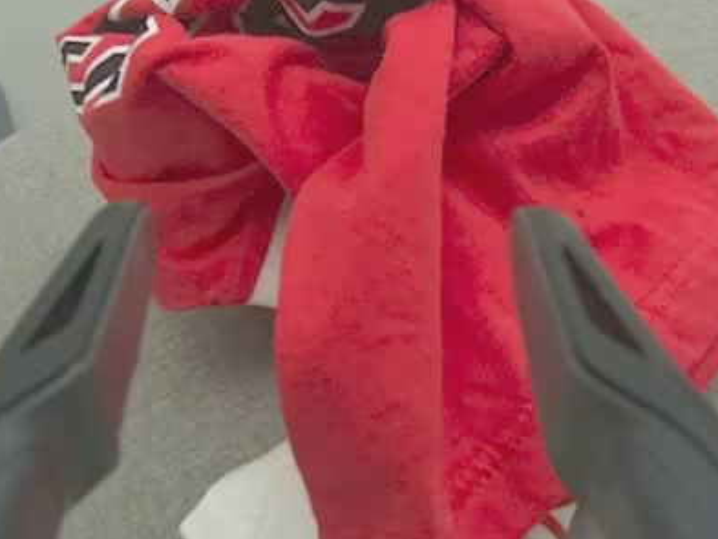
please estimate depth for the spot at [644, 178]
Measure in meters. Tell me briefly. Relative to the camera, the spot at [644, 178] sits at a depth of 0.232 m.
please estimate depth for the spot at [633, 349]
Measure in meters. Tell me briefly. Relative to the camera, the spot at [633, 349] sits at a depth of 0.087 m.
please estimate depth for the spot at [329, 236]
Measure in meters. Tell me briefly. Relative to the camera, the spot at [329, 236] sits at a depth of 0.176 m.
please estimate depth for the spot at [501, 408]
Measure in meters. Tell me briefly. Relative to the camera, the spot at [501, 408] sits at a depth of 0.195 m.
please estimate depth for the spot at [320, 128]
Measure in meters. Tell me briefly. Relative to the camera, the spot at [320, 128] sits at a depth of 0.199 m.
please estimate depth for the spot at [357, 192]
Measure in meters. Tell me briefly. Relative to the camera, the spot at [357, 192] sits at a depth of 0.178 m.
